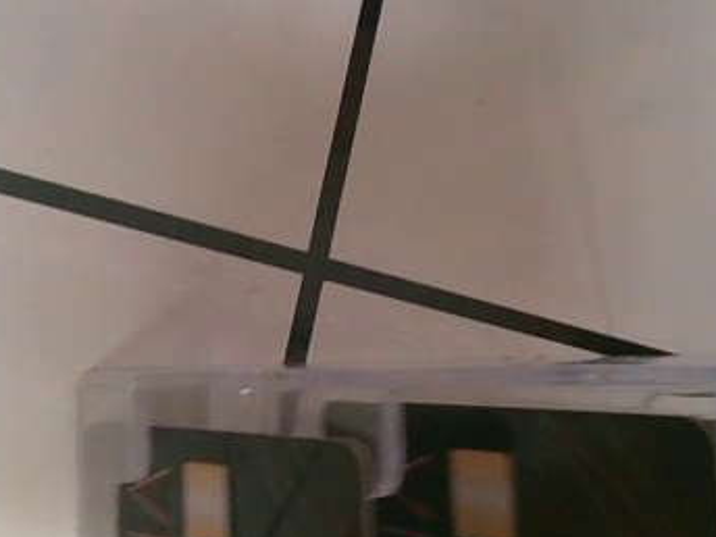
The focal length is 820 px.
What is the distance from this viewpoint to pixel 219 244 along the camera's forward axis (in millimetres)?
139

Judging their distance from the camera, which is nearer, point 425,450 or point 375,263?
point 425,450

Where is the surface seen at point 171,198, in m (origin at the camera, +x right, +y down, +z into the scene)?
(-0.031, -0.012, 0.137)

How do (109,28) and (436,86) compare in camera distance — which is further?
(436,86)

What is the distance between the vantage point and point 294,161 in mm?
145

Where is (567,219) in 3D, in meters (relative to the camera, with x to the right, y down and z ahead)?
(0.040, -0.009, 0.166)

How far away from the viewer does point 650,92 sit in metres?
0.176

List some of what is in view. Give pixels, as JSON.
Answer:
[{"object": "clear plastic slotted rack", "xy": [440, 384]}]

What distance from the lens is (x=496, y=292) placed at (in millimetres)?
158

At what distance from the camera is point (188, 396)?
0.134 meters

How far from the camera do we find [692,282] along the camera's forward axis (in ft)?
0.575

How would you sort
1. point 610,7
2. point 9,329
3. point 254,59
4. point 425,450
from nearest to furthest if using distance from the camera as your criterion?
point 425,450
point 9,329
point 254,59
point 610,7

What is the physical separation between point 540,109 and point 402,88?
29 millimetres

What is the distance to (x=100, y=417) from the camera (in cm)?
12.8

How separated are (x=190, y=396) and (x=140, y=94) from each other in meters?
0.051

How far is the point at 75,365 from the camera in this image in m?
0.128

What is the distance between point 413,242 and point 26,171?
6.8 centimetres

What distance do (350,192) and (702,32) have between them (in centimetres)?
8.8
